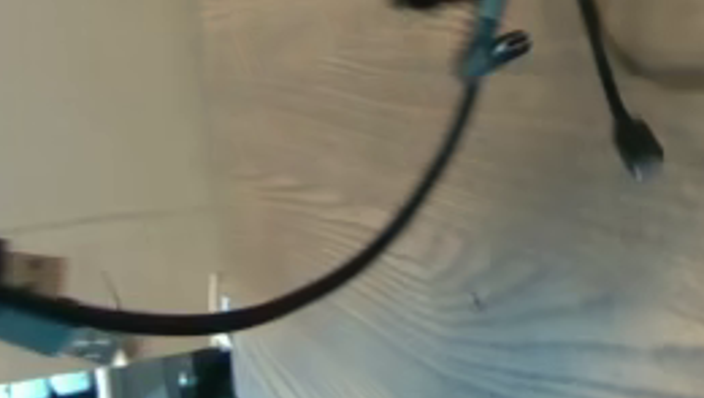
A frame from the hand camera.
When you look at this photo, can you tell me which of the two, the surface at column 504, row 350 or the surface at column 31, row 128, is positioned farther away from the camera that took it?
The surface at column 31, row 128.
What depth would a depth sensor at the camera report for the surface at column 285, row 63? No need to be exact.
66cm.
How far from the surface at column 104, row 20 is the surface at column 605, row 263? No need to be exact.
66cm.
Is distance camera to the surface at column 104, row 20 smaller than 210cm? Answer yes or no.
Yes.
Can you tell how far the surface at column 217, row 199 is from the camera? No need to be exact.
92cm.
